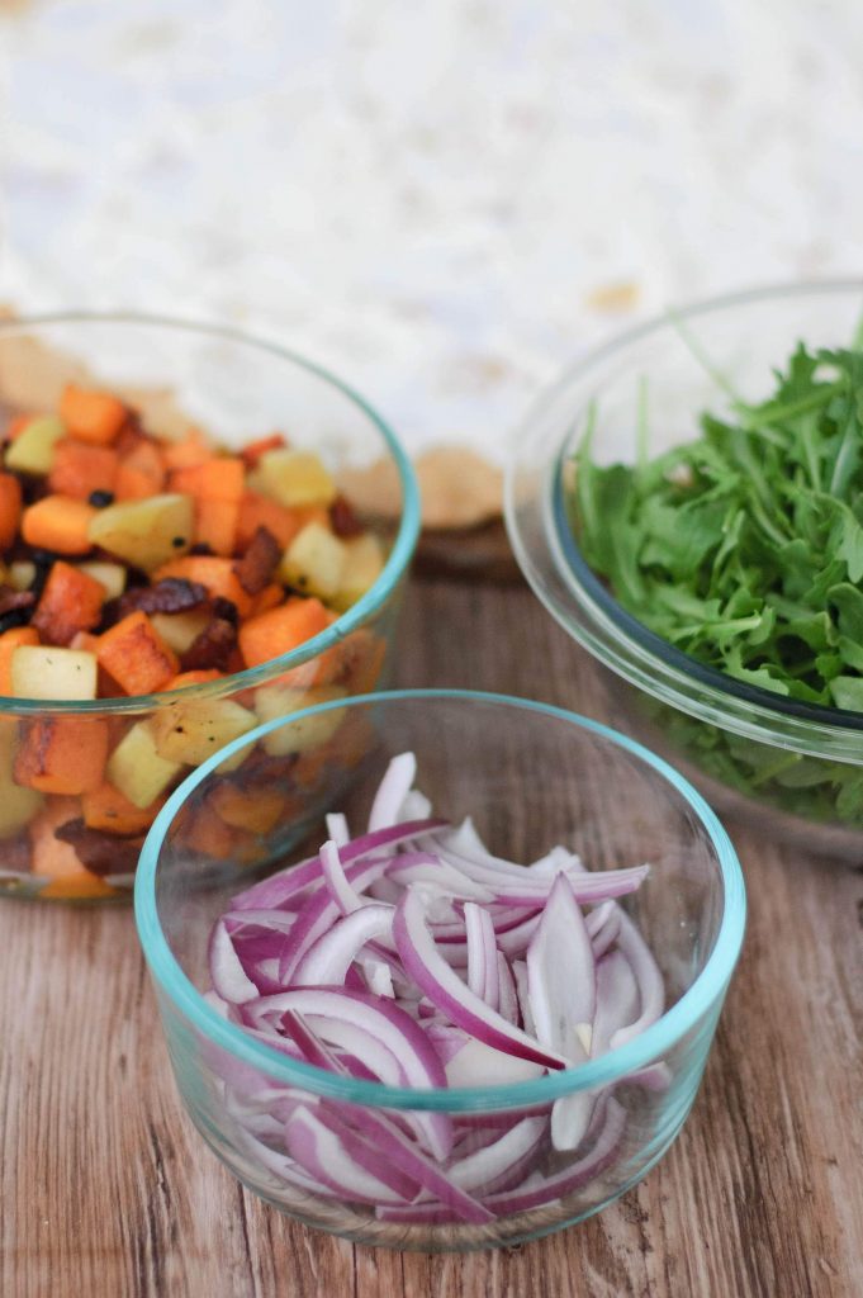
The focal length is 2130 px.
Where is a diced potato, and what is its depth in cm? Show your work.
Location: (200, 730)
Opposite edges: (153, 737), (257, 721)
Span in pixels = sqrt((257 - 153)^2 + (737 - 721)^2) = 105 px
Physical span: about 2.7 cm
Depth = focal length * physical span / span in pixels = 2130 * 2.7 / 105 = 54.8 cm
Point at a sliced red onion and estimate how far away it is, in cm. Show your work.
Location: (312, 866)
Opposite edges: (233, 908), (439, 819)
Span in pixels = sqrt((439 - 233)^2 + (908 - 819)^2) = 224 px
Physical span: about 5.6 cm
Depth = focal length * physical span / span in pixels = 2130 * 5.6 / 224 = 53.2 cm
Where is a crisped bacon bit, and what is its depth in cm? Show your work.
Location: (162, 597)
Opposite edges: (118, 602), (205, 591)
Span in pixels = sqrt((205 - 118)^2 + (602 - 591)^2) = 88 px
Physical span: about 2.3 cm
Depth = focal length * physical span / span in pixels = 2130 * 2.3 / 88 = 55.7 cm
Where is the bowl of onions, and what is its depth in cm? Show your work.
Location: (446, 971)
Opposite edges: (181, 1095), (726, 847)
Span in pixels = sqrt((726 - 181)^2 + (1095 - 847)^2) = 599 px
Physical span: about 14.1 cm
Depth = focal length * physical span / span in pixels = 2130 * 14.1 / 599 = 50.1 cm
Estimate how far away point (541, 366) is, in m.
0.738
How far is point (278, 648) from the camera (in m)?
0.566
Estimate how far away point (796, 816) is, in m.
0.562
